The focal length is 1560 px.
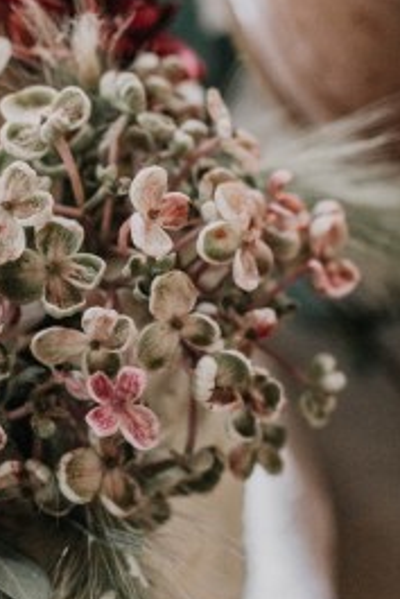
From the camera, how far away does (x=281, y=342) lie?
96 centimetres

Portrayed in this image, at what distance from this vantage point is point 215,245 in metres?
0.50

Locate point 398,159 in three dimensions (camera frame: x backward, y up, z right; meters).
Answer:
(-0.77, 0.07, 0.10)

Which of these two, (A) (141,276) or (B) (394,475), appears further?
(B) (394,475)

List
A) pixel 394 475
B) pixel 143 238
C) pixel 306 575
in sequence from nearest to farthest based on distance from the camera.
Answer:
1. pixel 143 238
2. pixel 306 575
3. pixel 394 475

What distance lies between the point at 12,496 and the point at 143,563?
57mm

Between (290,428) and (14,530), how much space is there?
1.00 ft

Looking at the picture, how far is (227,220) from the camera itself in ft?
1.64

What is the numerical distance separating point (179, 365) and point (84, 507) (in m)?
0.06

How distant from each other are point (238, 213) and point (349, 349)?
18.2 inches

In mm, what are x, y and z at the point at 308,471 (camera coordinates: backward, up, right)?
(-795, -87, 55)

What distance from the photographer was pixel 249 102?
1091 mm

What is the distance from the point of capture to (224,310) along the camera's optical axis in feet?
1.76

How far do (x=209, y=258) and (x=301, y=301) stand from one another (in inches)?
17.2

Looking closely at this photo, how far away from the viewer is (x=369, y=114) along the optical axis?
757 mm

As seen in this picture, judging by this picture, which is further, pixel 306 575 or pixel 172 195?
pixel 306 575

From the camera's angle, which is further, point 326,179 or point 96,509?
point 326,179

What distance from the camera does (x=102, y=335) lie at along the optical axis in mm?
477

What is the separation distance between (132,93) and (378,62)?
24 cm

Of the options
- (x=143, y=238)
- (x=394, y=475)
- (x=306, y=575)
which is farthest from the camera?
(x=394, y=475)

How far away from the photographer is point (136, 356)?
0.50 metres

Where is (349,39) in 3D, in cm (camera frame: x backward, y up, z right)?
(-76, 13, 7)

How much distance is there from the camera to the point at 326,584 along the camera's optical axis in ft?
2.46
